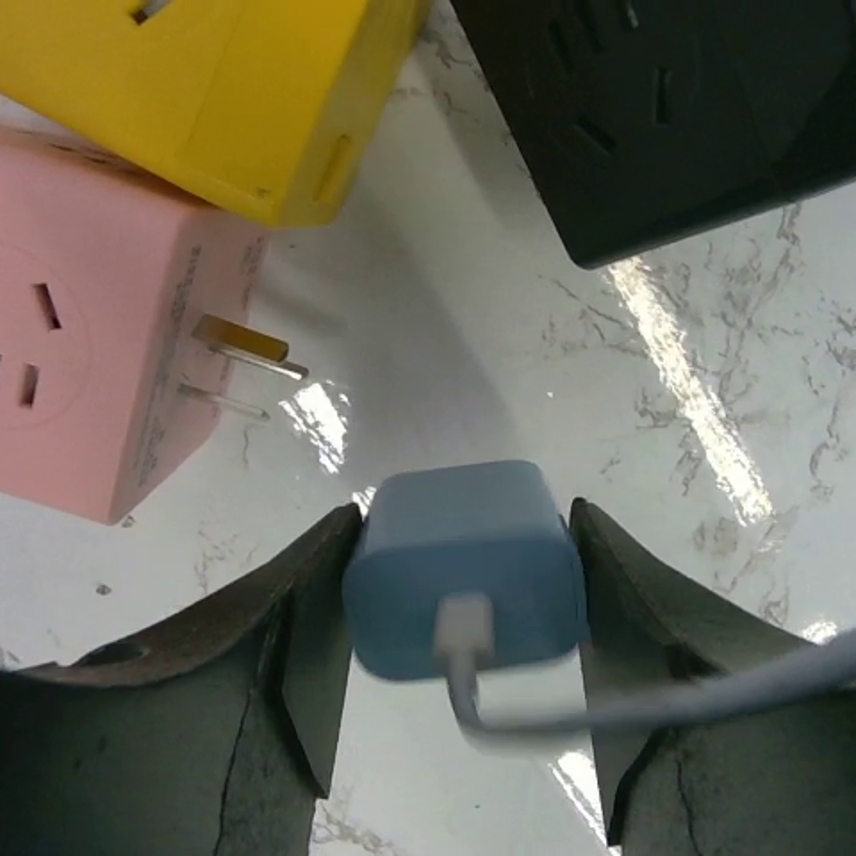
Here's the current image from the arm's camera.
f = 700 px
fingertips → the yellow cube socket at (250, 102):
8.7 centimetres.
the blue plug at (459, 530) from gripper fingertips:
2.7 centimetres.
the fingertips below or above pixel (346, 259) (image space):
Below.
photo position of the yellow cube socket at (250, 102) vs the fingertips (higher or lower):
Higher.
